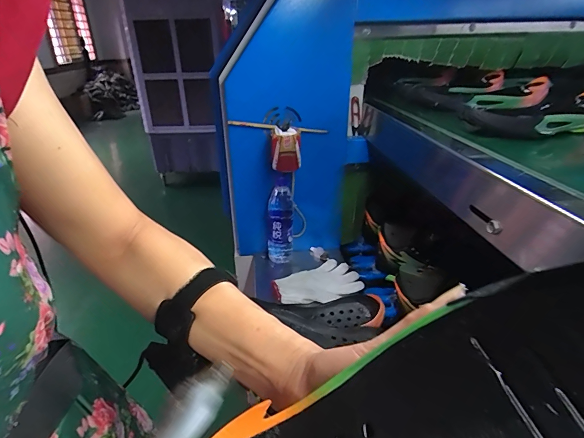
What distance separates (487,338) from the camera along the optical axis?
17.2cm

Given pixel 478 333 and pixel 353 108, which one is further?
pixel 353 108

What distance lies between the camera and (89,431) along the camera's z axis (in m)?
0.281

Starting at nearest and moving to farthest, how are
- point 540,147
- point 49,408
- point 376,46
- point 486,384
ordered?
1. point 486,384
2. point 49,408
3. point 540,147
4. point 376,46

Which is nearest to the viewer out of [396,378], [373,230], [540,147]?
[396,378]

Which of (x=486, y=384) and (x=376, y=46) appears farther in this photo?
(x=376, y=46)

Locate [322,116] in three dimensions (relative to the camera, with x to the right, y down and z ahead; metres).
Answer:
(0.079, -0.266, 0.923)

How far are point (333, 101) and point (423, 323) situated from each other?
0.775 meters

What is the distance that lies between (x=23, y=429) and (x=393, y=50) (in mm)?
877

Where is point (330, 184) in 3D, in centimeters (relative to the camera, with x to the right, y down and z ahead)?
(10.0, -9.0, 94.0)

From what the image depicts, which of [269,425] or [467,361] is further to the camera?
[269,425]

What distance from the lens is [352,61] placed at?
0.811 meters

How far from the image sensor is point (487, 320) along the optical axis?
17.2 centimetres

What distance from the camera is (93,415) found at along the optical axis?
0.951 feet

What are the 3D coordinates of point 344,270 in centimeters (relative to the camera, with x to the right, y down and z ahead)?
(12.7, 12.5, 87.0)

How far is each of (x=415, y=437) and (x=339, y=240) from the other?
79.5 cm

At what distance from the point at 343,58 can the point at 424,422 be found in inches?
31.47

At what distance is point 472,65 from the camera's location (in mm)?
885

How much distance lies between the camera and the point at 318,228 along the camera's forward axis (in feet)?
3.201

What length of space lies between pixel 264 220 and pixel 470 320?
748 mm

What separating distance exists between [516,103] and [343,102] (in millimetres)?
351

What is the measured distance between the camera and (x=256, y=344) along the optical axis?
0.850 feet

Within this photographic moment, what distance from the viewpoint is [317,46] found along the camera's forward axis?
876mm
